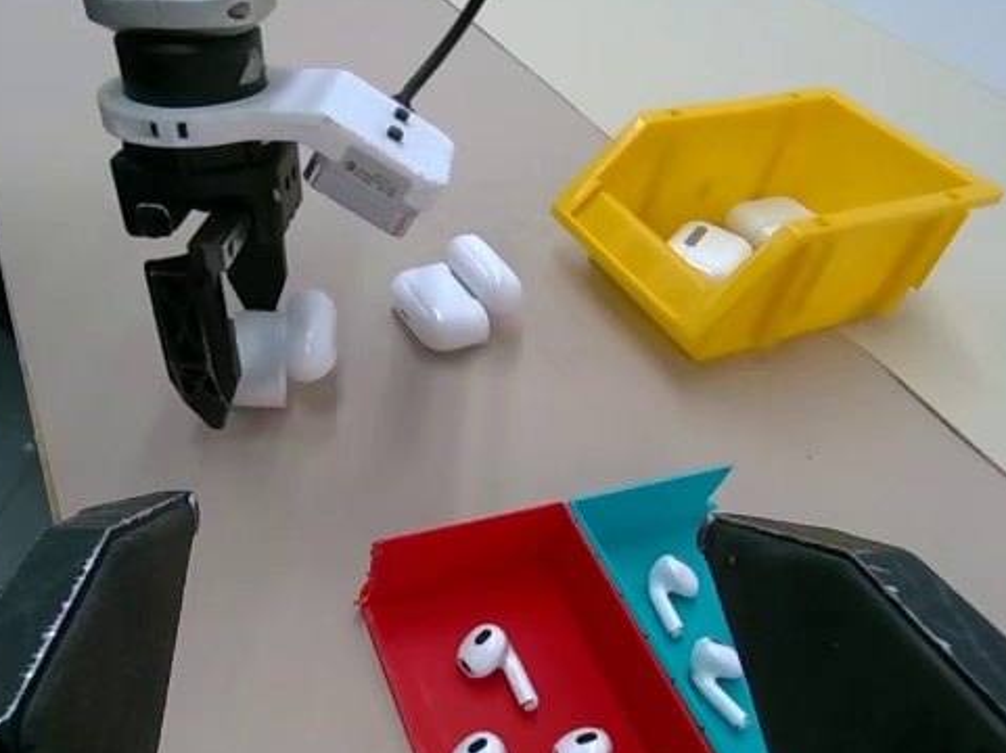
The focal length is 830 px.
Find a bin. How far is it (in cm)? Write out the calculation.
Position in the image: (651, 162)
Opposite edges: (683, 110), (885, 312)
Apparent size = sqrt((885 - 683)**2 + (312 - 110)**2) = 286 px
Actual size ~ 15.1 cm
Distance = focal length * actual size / apparent size = 830 * 15.1 / 286 = 43.8 cm
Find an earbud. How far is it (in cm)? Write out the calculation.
Position in the image: (484, 653)
Opposite edges: (467, 636), (537, 705)
Apparent size = sqrt((537 - 467)**2 + (705 - 636)**2) = 98 px
Actual size ~ 3.1 cm
Distance = focal length * actual size / apparent size = 830 * 3.1 / 98 = 26.3 cm
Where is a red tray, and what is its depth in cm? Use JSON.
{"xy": [521, 572], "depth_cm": 30.1}
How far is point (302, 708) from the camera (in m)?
0.258
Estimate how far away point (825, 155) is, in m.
0.468
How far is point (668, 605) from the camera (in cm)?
29.3
